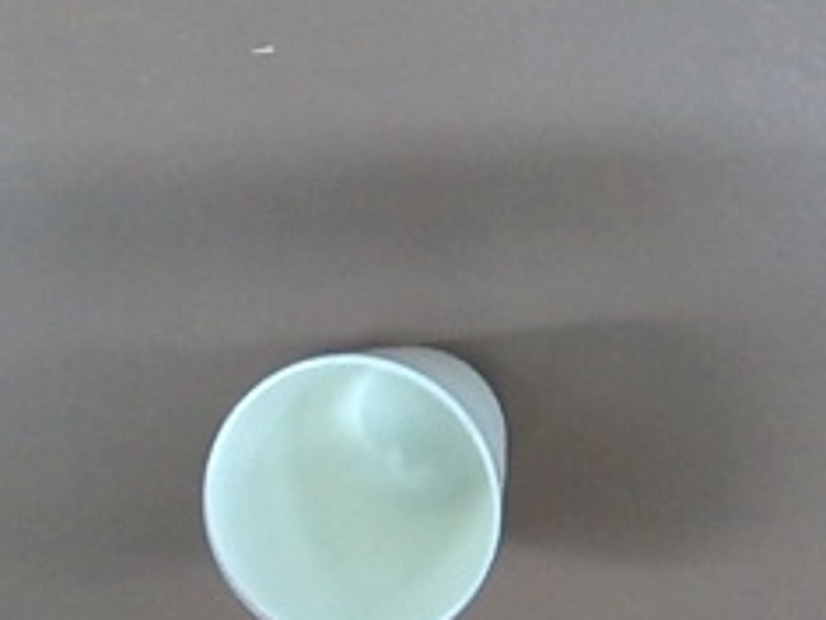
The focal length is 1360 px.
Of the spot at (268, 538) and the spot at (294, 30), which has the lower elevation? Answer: spot at (294, 30)
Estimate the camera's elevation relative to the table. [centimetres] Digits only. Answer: 40.5
